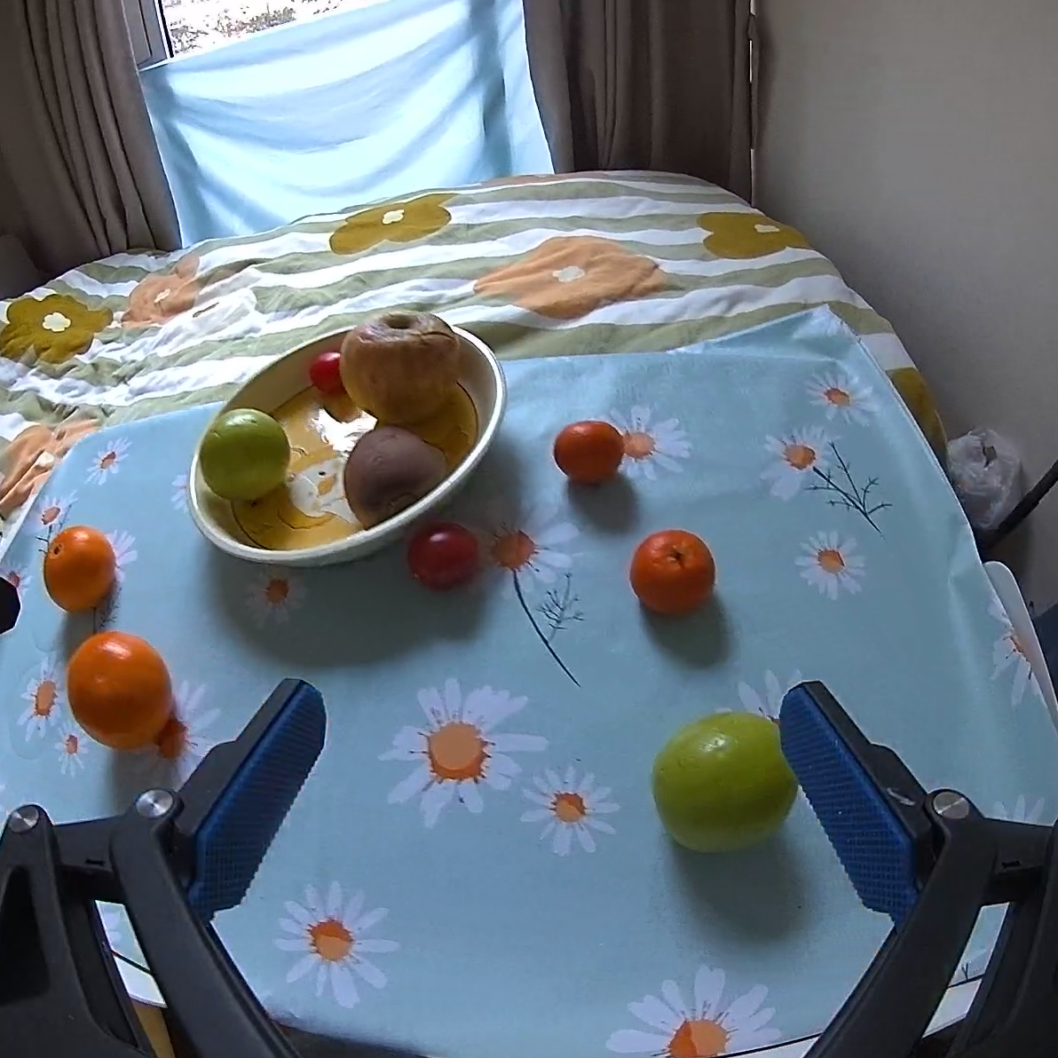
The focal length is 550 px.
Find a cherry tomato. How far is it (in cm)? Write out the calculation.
Location: (445, 549)
Endpoints: (407, 556), (478, 556)
Size in the image = 478 - 407 = 71 px
Real size ≈ 3.3 cm
Depth = focal length × real size / size in the image = 550 × 3.3 / 71 = 25.6 cm
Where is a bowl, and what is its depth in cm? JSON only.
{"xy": [267, 390], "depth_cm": 33.3}
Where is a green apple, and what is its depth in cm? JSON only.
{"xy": [725, 786], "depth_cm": 15.2}
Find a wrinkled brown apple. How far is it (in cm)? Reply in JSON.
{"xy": [400, 358], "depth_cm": 27.2}
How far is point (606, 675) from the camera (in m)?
0.228
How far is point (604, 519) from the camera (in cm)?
27.7
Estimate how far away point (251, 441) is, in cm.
26.3
